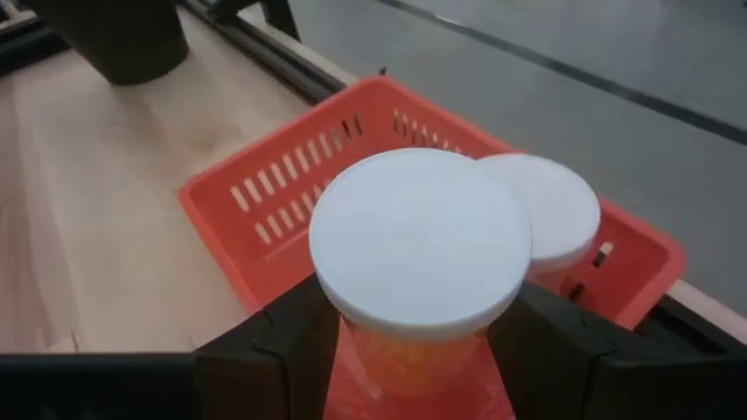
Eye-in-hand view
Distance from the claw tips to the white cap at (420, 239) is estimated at 4 cm.
